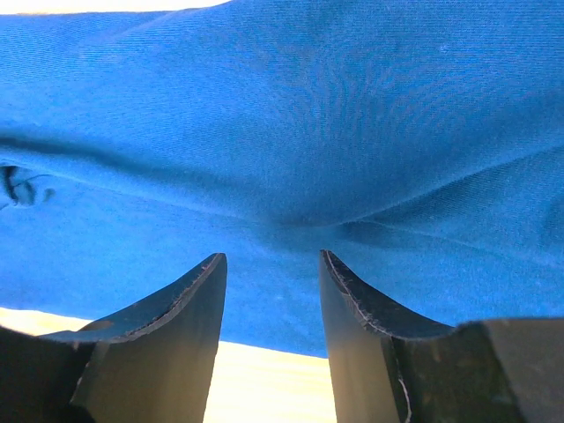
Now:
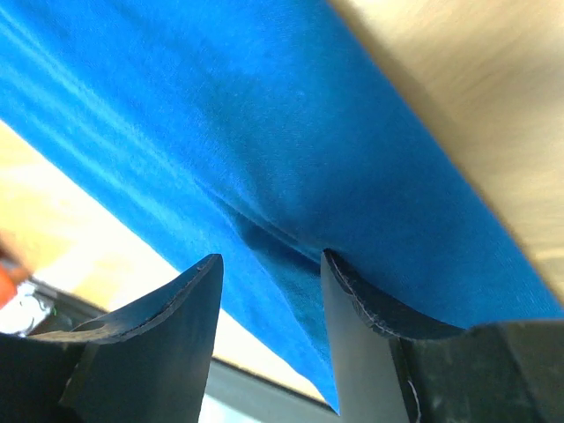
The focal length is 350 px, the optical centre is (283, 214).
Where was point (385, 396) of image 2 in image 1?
on the gripper
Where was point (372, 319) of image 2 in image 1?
on the gripper
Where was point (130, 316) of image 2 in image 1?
on the gripper
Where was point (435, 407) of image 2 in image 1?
on the gripper
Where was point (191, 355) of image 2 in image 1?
on the gripper
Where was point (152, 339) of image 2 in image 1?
on the gripper
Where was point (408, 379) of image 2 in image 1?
on the gripper
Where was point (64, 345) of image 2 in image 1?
on the gripper
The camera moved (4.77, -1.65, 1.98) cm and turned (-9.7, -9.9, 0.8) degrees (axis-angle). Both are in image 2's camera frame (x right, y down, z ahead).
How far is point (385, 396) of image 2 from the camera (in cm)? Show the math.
Same point in image 1: it moves with the camera, so can't triangulate
Estimated depth ≈ 6.1 cm
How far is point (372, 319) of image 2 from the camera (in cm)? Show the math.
Same point in image 1: it moves with the camera, so can't triangulate
Estimated depth ≈ 7.6 cm
